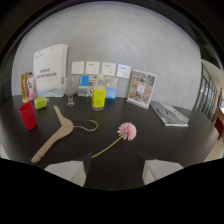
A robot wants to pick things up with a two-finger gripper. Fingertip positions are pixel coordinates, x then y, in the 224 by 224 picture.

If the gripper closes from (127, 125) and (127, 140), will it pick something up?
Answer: Yes

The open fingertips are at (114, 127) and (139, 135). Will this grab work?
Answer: Yes

